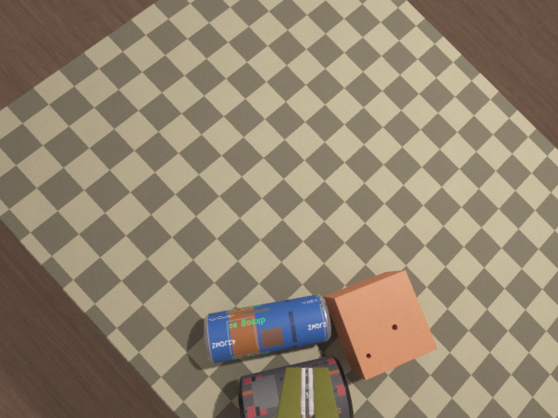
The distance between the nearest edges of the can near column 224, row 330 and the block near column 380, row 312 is 6 mm.
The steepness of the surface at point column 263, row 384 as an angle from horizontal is 56 degrees.
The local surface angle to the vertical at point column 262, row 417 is 84 degrees.
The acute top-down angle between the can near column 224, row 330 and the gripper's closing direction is 9 degrees.
